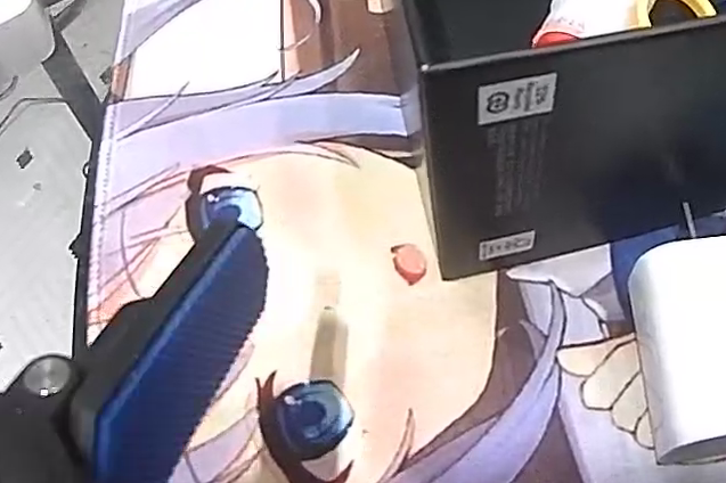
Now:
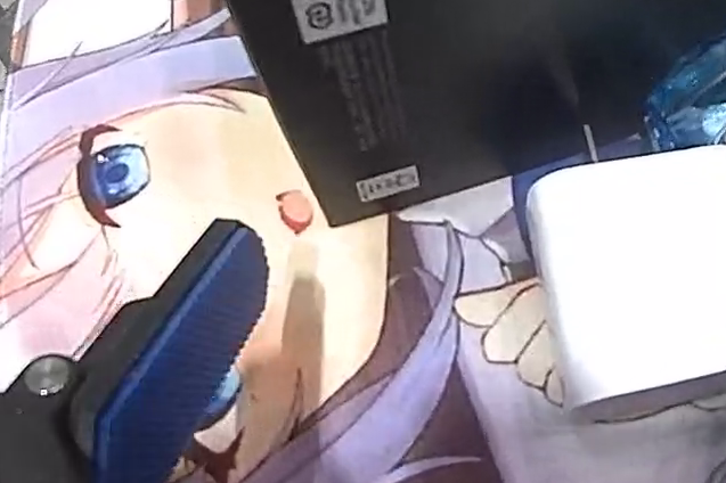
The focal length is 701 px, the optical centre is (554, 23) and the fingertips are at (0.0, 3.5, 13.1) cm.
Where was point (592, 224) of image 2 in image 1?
[692, 293]
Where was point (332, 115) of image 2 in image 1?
[478, 185]
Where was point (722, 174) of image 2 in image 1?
out of view
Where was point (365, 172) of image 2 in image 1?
[489, 234]
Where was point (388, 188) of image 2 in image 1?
[505, 249]
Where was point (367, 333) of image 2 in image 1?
[475, 378]
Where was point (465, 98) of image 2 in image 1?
[586, 175]
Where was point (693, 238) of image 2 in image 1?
out of view
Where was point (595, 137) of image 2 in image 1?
[692, 214]
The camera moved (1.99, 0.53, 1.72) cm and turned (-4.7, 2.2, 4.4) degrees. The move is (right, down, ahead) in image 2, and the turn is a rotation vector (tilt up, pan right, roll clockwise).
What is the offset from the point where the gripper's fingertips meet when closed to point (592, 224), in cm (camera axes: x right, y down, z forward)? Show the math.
Match in image 1: (692, 293)
Lens distortion: too large to triangulate
Depth by eye ≈ 11.7 cm
Right of the camera = (x - centre x) · depth / focal length = (592 - 554) · 11.7 / 701 = 0.6 cm
Down from the camera = (y - centre y) · depth / focal length = (224 - 23) · 11.7 / 701 = 3.4 cm
Offset = (right, down, depth) - fingertips = (0.6, 3.4, 11.7) - (0.0, 3.5, 13.1) = (0.6, -0.1, -1.4) cm
If I closed now, would that point be between the fingertips? yes
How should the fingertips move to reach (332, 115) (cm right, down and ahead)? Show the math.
Match in image 1: (478, 185)
Lens distortion: small
Corrected for the turn = (478, 185) rotated by (4.7, -2.2, -4.4) degrees = (462, 132)
Parallax in x = 462 - 332 = 130 px
Pixels from centre = 462 - 554 = -92 px
Depth = (focal length · move right - pixels from centre · move ahead) / parallax = (701 · 1.99 - (-92) · 1.72) / 130 = (1394.99 - (-158.24)) / 130 = 1553.23 / 130 = 11.9 cm
Right of the camera = (x - centre x) · depth / focal length = (332 - 554) · 11.9 / 701 = -3.8 cm
Down from the camera = (y - centre y) · depth / focal length = (115 - 23) · 11.9 / 701 = 1.6 cm
Offset = (right, down, depth) - fingertips = (-3.8, 1.6, 11.9) - (0.0, 3.5, 13.1) = (-3.8, -1.9, -1.2) cm
If I closed now, would that point be between the fingertips? no
